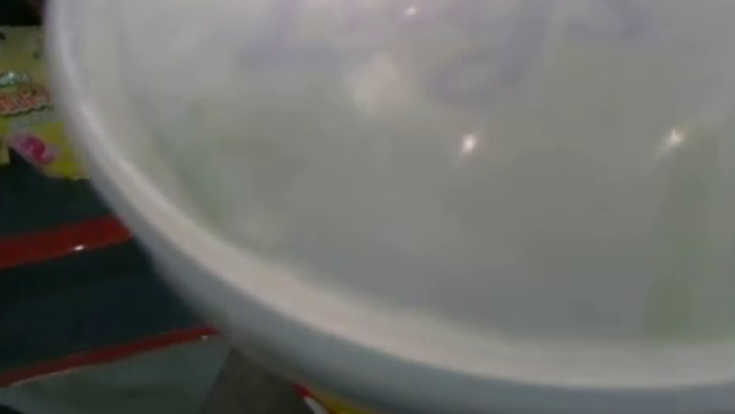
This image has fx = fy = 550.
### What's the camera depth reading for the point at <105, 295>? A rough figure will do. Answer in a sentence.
The estimated depth of the point at <105, 295> from the camera is 106 cm.

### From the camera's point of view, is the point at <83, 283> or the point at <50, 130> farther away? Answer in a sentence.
Comparing the point at <83, 283> and the point at <50, 130>, the more distant object is the point at <83, 283>.

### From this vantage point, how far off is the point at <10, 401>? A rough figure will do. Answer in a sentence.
Judging by eye, the point at <10, 401> is 108 cm from the camera.

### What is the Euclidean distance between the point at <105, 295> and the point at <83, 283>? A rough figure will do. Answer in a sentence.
The straight-line distance between the point at <105, 295> and the point at <83, 283> is 5 cm.

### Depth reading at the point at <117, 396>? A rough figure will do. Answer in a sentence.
The picture puts the point at <117, 396> at a depth of 110 cm.

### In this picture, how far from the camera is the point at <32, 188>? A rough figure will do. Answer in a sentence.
The point at <32, 188> has a depth from the camera of 72 cm.

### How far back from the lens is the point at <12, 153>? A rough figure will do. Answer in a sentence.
The range from the camera to the point at <12, 153> is 74 cm.

